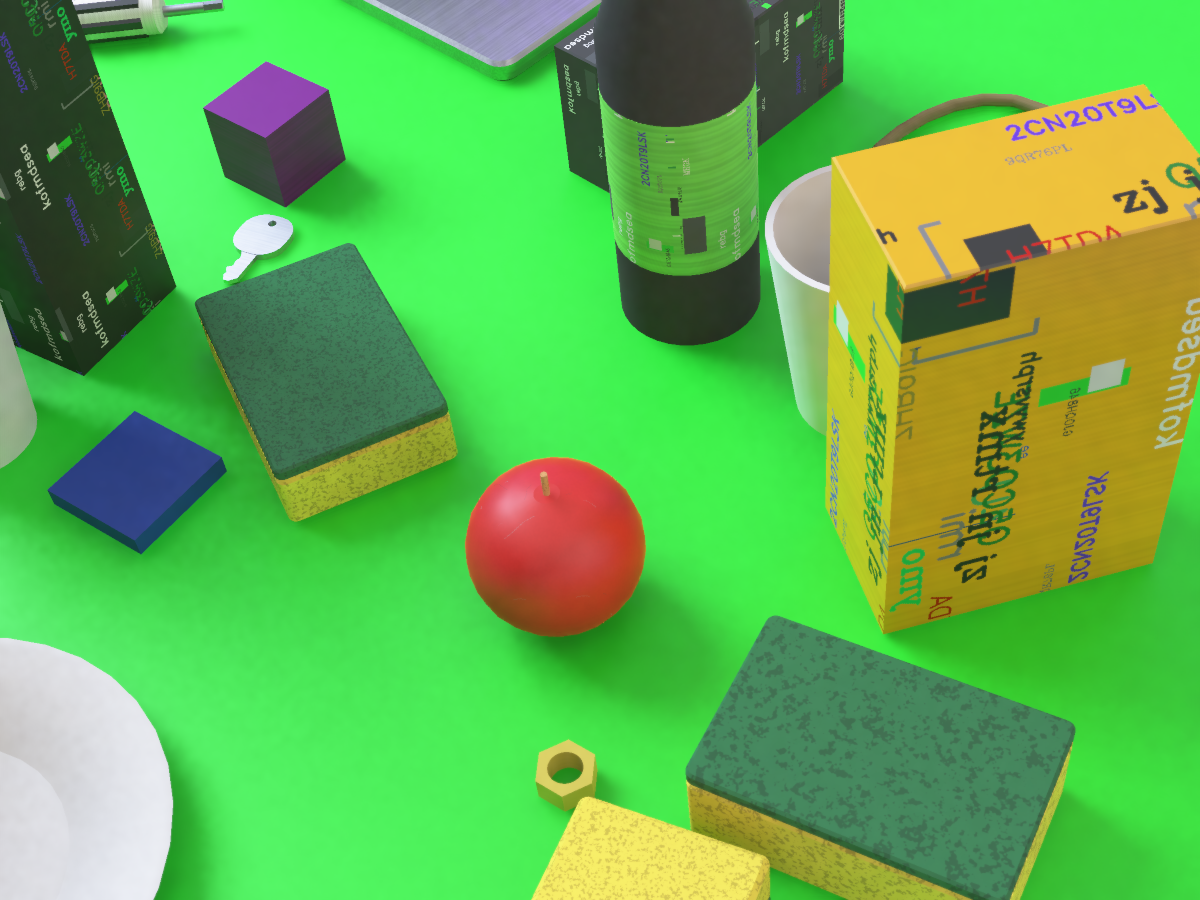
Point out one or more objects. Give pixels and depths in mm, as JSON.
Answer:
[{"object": "screwdriver", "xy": [133, 17], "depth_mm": 900}, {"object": "tile", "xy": [137, 481], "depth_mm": 698}]

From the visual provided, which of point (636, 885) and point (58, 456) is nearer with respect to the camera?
point (636, 885)

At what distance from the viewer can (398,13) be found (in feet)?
2.92

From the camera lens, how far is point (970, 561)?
60.9 cm

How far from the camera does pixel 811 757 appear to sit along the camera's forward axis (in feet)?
1.82

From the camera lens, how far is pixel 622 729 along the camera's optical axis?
0.61 m

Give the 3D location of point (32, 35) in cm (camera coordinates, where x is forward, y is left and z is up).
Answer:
(66.1, 21.4, 15.6)

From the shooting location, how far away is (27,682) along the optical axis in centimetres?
63.2

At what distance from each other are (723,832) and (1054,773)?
107 mm

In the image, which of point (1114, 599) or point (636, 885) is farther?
point (1114, 599)

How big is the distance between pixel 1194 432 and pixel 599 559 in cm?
24.7

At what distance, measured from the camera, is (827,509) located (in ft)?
2.19

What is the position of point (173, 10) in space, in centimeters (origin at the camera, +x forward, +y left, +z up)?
(90.7, 22.1, 22.7)

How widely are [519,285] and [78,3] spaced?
31.2cm

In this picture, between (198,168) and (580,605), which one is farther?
(198,168)

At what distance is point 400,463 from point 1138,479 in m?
0.28

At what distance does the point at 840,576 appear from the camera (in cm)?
64.9

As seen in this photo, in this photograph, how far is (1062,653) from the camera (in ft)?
2.03
